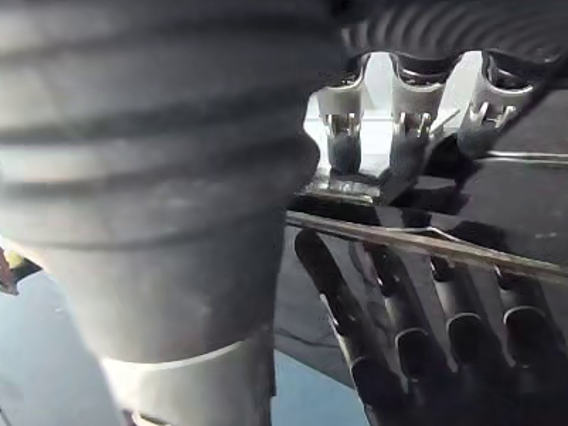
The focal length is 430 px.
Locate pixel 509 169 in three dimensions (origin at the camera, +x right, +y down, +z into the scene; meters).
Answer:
(0.086, -0.017, 0.158)

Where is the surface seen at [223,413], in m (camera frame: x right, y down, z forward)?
(-0.009, 0.031, 0.063)

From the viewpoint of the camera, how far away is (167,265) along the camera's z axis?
5.6cm

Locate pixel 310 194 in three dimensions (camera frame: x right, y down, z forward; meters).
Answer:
(0.009, -0.006, 0.140)

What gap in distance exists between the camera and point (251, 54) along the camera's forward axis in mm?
47

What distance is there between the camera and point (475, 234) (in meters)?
0.100

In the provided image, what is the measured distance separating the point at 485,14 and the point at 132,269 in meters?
0.063

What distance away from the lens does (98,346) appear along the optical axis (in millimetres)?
62

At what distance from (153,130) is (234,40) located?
0.012m

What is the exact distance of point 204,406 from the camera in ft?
0.203

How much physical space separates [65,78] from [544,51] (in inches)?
2.81

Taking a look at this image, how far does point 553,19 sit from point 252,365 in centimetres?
7.1

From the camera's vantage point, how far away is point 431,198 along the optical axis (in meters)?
0.165

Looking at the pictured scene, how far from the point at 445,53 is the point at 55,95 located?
0.059 m

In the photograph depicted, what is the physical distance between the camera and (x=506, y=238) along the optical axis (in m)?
0.089

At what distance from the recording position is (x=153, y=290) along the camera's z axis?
57 millimetres

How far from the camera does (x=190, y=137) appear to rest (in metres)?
0.049

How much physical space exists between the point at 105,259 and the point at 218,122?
23 mm
